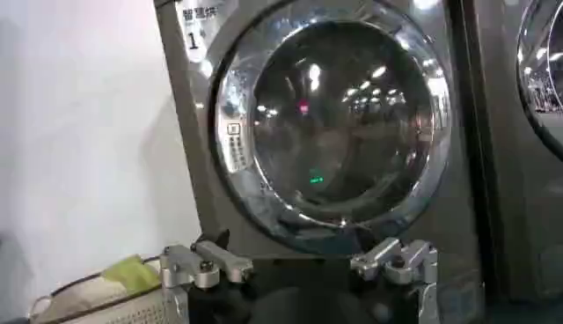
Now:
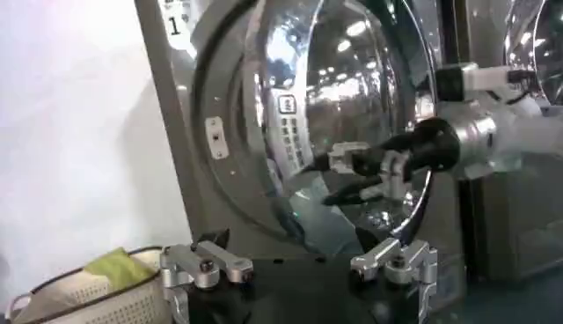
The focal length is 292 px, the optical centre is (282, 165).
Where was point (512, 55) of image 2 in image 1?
[527, 69]
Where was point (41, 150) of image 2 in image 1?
[68, 160]
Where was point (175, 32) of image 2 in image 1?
[193, 46]
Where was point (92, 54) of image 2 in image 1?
[119, 70]
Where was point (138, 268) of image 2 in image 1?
[152, 275]
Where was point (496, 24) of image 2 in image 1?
[508, 40]
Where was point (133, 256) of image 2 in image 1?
[147, 264]
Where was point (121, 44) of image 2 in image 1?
[146, 61]
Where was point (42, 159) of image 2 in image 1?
[69, 168]
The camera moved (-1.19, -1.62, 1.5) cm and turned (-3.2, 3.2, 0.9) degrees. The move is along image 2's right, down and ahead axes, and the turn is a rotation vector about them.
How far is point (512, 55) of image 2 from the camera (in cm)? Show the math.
In image 1: (527, 69)
Lens distortion: small
With the camera's turn undone = (527, 69) rotated by (3.2, -3.2, -0.9) degrees = (503, 52)
Parallax in x = 503 − 512 = -9 px, too small to triangulate
Estimated depth ≈ 70.3 cm
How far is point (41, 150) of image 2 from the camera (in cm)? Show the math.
In image 1: (68, 160)
Lens distortion: small
With the camera's turn undone = (68, 160) rotated by (3.2, -3.2, -0.9) degrees = (41, 147)
Parallax in y = 147 − 150 = -3 px, too small to triangulate
Estimated depth ≈ 112.8 cm
